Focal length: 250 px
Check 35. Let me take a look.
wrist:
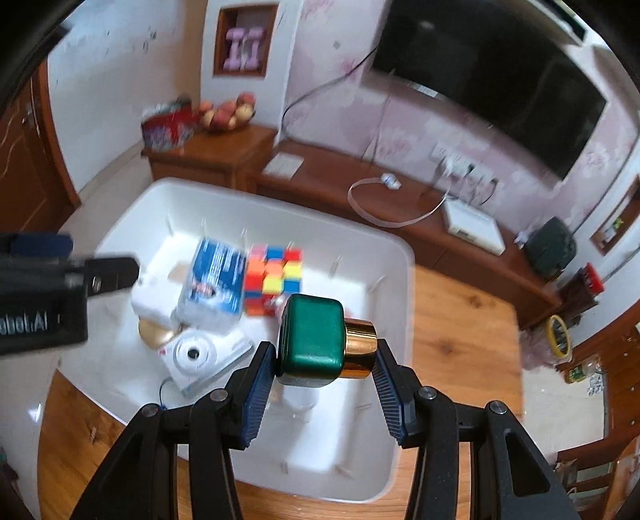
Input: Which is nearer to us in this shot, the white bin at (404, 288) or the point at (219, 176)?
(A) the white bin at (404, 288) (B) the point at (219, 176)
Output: (A) the white bin at (404, 288)
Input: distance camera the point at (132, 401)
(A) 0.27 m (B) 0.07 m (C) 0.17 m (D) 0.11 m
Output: (C) 0.17 m
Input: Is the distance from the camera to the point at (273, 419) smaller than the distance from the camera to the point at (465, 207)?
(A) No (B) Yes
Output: (B) Yes
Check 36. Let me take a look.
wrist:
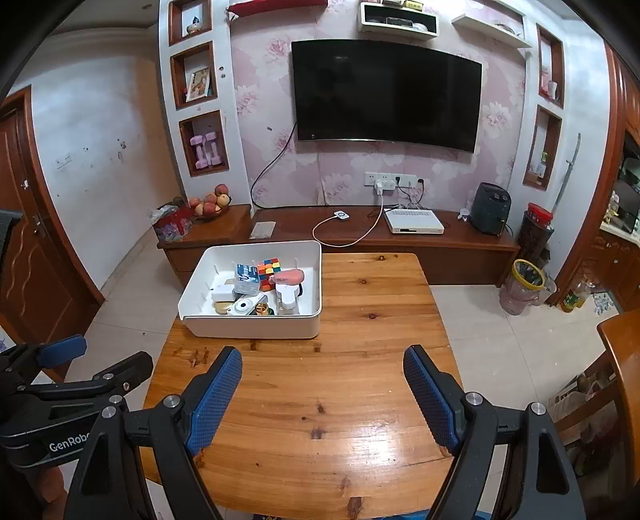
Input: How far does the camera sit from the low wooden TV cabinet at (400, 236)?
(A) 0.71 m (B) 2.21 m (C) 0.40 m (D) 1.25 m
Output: (D) 1.25 m
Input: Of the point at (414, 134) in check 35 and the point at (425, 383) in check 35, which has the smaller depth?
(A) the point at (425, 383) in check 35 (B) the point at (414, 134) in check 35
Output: (A) the point at (425, 383) in check 35
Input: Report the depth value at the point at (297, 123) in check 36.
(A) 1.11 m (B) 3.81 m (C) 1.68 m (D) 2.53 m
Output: (A) 1.11 m
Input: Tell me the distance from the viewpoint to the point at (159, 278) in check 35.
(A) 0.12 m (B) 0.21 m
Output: (B) 0.21 m
